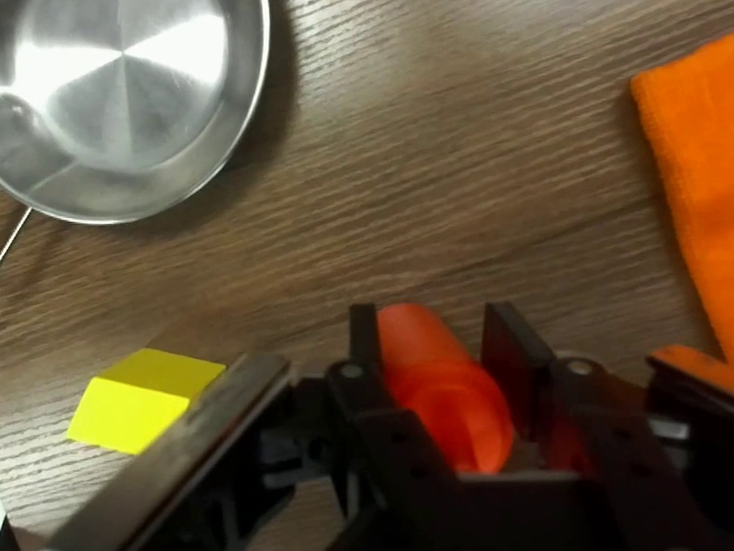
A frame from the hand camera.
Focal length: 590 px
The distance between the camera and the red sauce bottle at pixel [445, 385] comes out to 13.7 centimeters.
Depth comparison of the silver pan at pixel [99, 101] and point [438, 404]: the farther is the silver pan at pixel [99, 101].
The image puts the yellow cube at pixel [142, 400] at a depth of 21.8 centimeters.
